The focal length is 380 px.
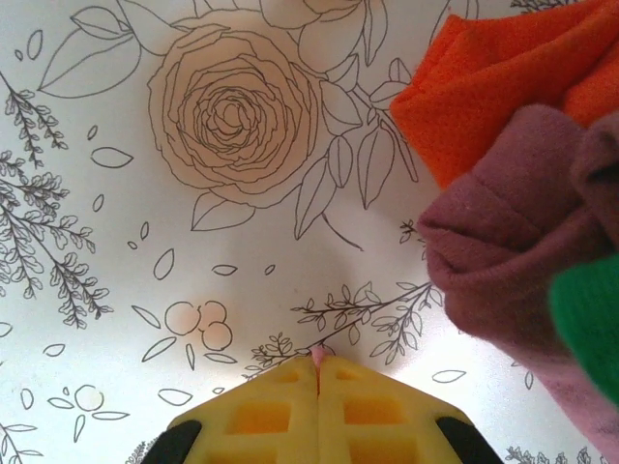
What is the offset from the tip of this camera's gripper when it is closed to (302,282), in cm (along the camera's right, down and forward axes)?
(-0.4, -2.3, -0.2)

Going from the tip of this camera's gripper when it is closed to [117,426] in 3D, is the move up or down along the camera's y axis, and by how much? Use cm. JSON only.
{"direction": "down", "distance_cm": 1.8}

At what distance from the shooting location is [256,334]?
9.4 cm

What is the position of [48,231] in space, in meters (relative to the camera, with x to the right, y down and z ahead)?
(-0.065, 0.000, 0.092)

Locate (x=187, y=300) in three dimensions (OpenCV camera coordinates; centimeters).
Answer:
(-3.1, 1.7, 9.4)

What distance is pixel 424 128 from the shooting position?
0.075 metres

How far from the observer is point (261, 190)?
3.42 inches

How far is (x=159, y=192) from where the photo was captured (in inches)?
3.48

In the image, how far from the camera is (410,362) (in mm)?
94

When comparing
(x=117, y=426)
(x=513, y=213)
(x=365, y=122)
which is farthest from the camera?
(x=117, y=426)

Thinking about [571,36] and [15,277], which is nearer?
[571,36]

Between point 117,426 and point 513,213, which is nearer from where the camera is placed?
point 513,213

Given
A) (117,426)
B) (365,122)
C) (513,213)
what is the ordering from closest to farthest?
(513,213), (365,122), (117,426)

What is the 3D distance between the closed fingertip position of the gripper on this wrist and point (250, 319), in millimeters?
21

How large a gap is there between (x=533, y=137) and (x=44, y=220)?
10.7 centimetres

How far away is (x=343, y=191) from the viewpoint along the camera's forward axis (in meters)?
0.086

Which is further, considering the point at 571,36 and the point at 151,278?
the point at 151,278

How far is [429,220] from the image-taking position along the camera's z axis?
7.1 cm

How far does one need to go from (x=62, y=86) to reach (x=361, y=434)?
0.095m

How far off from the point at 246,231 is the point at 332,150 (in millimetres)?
27

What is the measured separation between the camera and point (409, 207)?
86 mm

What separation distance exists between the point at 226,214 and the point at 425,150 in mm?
46

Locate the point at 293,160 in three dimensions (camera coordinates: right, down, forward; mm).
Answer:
(-4, -16, 85)

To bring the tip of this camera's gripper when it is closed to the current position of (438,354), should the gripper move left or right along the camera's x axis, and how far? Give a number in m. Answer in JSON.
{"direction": "right", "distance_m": 0.030}

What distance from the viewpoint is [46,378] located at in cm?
10.1

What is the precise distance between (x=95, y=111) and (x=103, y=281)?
41 millimetres

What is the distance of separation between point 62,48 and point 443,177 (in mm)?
88
